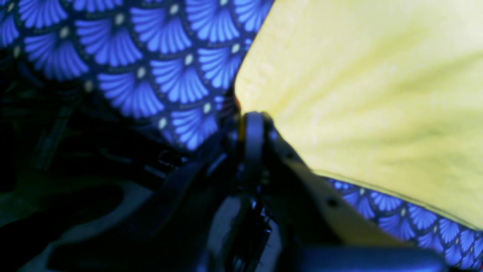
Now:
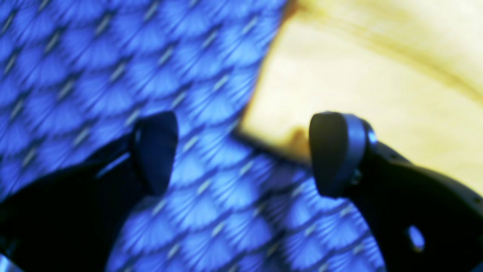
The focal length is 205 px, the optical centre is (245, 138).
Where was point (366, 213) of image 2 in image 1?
on the gripper
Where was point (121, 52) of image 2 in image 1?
out of view
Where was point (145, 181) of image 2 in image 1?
on the gripper
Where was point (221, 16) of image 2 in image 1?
out of view
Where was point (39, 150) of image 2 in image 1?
out of view
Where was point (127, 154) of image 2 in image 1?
on the gripper
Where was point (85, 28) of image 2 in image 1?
out of view
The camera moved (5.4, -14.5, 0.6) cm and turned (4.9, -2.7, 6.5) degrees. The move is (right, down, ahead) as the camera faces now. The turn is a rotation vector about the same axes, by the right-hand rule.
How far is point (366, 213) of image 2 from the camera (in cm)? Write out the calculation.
Same point in image 1: it moves with the camera, so can't triangulate
Estimated depth ≈ 7.2 cm
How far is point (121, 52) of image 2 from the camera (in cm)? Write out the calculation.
Same point in image 1: out of view, so can't triangulate
Estimated depth ≈ 12.1 cm
